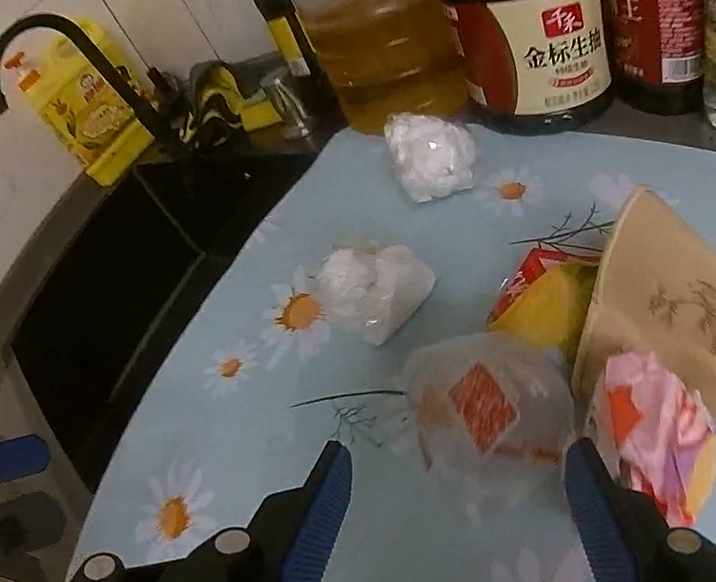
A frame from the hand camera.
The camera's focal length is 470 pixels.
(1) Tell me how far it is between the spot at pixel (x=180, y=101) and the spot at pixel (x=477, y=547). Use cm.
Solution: It's about 63.0 cm.
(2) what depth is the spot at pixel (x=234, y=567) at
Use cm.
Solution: It's 7.0 cm away.
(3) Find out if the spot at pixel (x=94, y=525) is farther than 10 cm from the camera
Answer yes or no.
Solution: yes
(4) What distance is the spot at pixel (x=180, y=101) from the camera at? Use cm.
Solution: Around 58.2 cm.
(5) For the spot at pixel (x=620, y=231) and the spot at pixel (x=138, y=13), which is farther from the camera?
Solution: Probably the spot at pixel (x=138, y=13).
